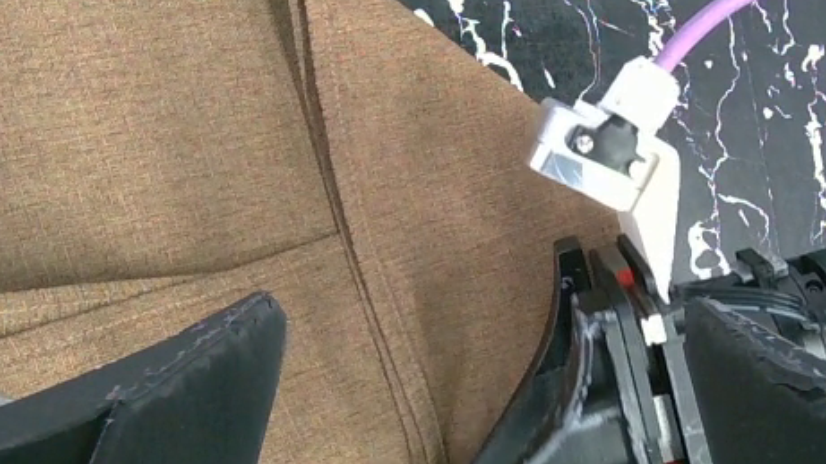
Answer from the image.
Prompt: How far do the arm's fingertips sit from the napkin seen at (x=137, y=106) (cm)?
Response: 20.2

